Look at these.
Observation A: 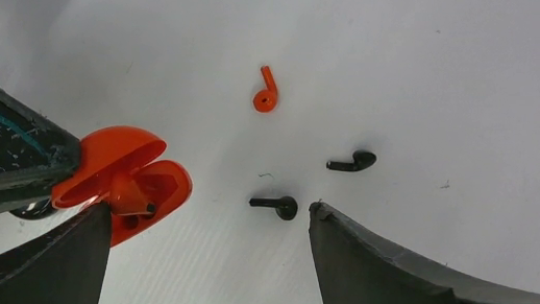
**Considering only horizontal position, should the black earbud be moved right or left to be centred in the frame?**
left

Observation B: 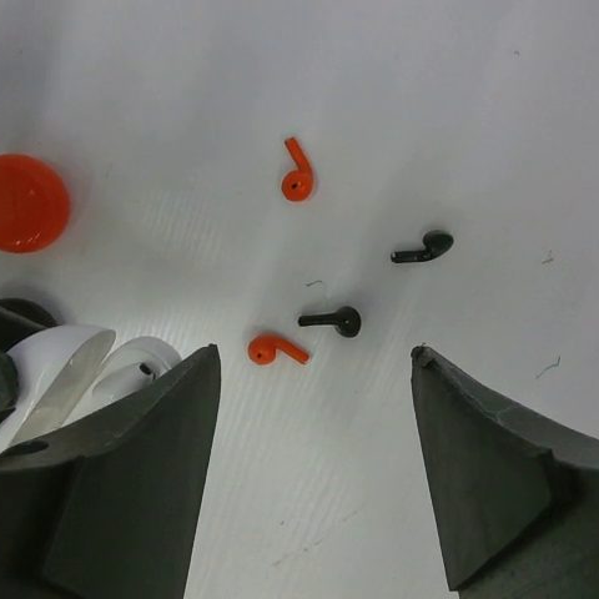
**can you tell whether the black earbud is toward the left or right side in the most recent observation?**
right

